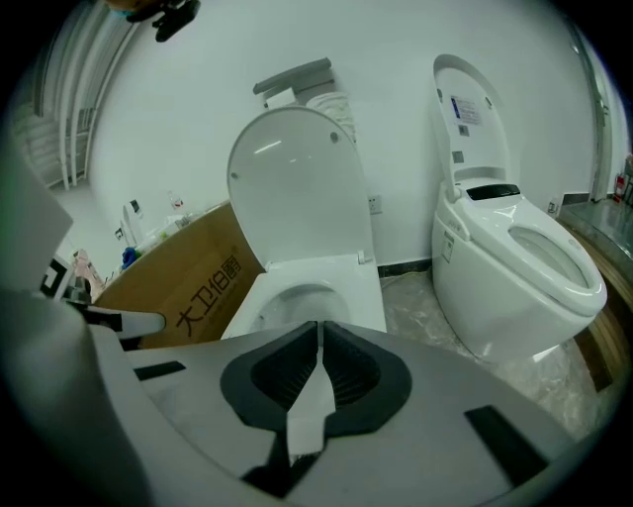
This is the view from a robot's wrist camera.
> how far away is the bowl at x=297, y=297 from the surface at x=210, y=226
approximately 41.4 centimeters
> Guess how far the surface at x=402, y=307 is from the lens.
approximately 65.6 centimeters
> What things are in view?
Two white toilets, a cardboard box with dark writing, a wall outlet, a wall-mounted holder, plastic sheeting on the floor, and part of a gripper.
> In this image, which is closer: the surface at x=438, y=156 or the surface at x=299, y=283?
the surface at x=299, y=283
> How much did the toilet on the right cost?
The photo can't show what it cost.
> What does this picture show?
A fisheye view past a gripper shows two white toilets with raised lids against a white wall, next to a large cardboard box.
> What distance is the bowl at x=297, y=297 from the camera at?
approximately 47.3 centimeters
